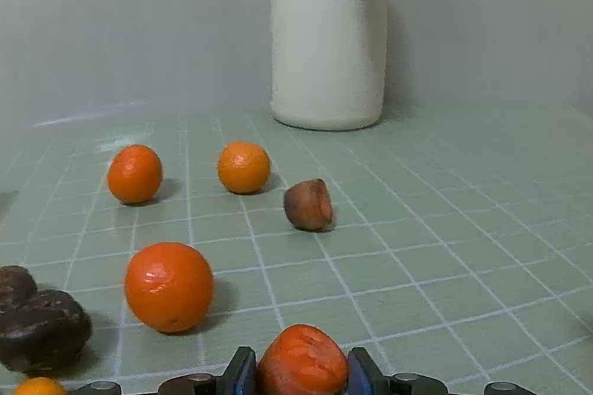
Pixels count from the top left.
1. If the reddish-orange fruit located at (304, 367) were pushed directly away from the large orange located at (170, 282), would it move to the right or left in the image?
right
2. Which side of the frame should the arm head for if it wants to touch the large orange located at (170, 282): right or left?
left
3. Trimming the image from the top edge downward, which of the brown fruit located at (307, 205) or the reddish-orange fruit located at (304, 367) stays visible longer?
the reddish-orange fruit
